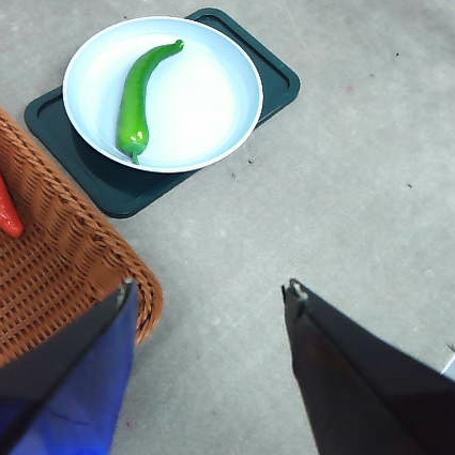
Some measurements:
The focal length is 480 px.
- I'm wondering whether the plate is less wide than 40 centimetres. Format: JSON
- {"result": true}
- I want to know how far the pepper @ (132, 125) is from the camera. Answer in cm. Format: JSON
- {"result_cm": 45.8}
- Estimate depth: the dark green tray. Answer in cm. Format: JSON
- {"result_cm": 45.8}
- Report the point-to-point distance between the pepper @ (132, 125) and the dark green tray @ (120, 190). Answer in cm. Format: JSON
- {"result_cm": 6.2}
